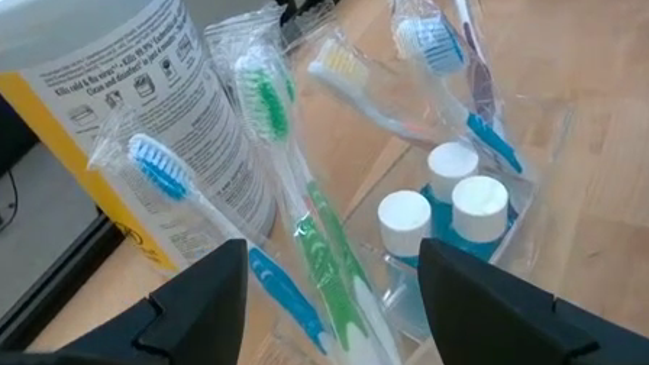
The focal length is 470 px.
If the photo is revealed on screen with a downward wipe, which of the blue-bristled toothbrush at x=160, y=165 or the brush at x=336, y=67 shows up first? the brush
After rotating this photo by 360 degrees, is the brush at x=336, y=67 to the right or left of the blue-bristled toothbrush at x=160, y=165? right
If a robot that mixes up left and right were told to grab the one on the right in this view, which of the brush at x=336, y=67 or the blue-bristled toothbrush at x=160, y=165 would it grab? the blue-bristled toothbrush
